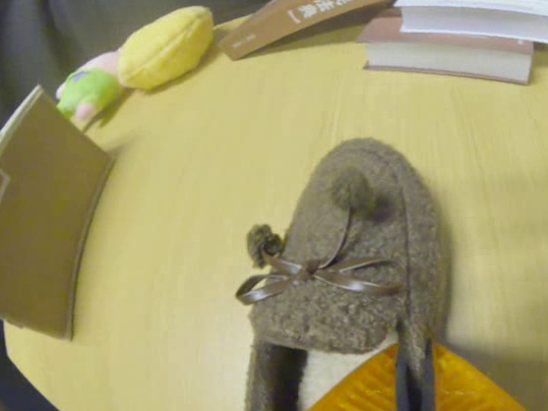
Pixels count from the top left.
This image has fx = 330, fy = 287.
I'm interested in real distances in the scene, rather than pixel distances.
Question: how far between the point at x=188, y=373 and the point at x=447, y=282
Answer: 0.223 meters

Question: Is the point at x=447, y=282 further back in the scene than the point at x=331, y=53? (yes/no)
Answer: no

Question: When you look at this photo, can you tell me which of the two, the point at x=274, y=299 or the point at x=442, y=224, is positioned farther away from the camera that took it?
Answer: the point at x=442, y=224

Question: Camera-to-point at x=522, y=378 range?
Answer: 0.129 meters

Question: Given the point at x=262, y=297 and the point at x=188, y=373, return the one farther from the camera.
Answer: the point at x=188, y=373

